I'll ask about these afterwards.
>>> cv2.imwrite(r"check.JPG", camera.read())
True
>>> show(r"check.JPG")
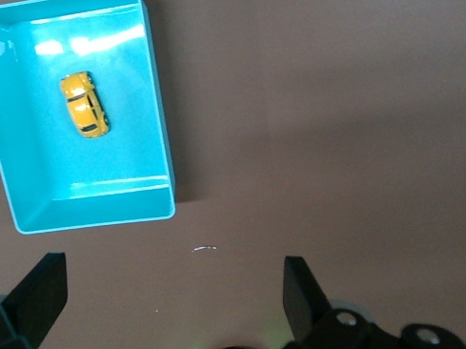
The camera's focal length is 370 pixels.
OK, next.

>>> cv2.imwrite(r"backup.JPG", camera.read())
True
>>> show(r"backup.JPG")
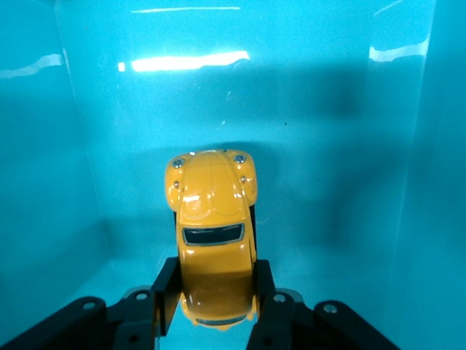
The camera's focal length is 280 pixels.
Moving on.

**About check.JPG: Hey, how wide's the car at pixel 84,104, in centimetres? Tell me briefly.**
About 4.7 centimeters across.

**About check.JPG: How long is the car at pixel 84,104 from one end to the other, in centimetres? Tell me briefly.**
10.1 centimeters end to end.

